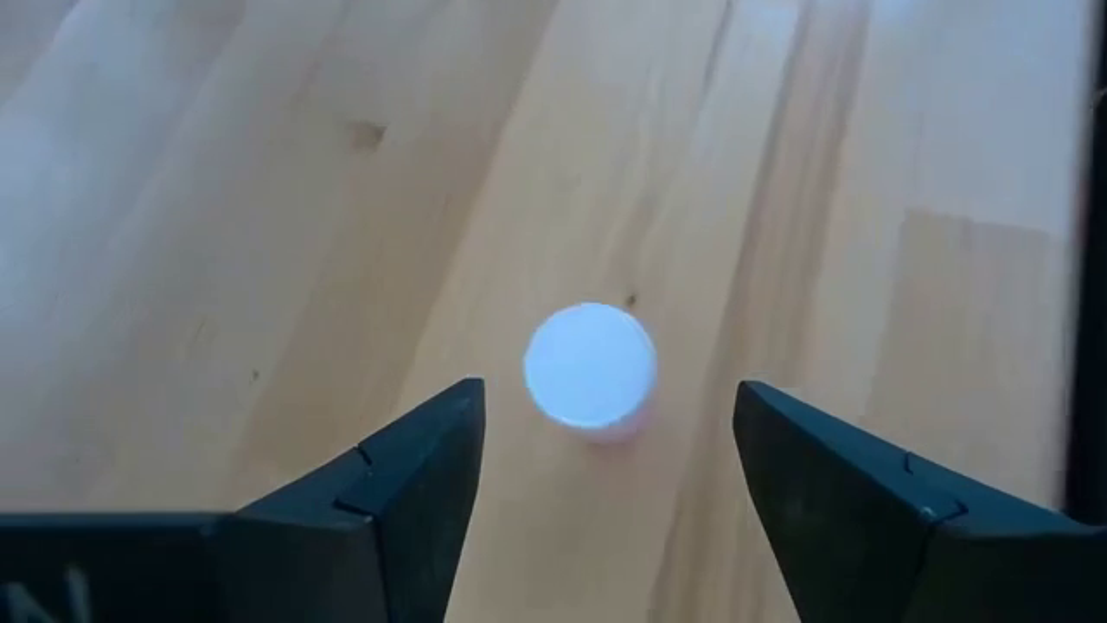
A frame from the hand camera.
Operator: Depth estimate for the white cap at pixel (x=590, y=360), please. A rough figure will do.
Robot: Looks like 12 centimeters.
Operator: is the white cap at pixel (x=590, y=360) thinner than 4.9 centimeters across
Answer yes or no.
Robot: yes
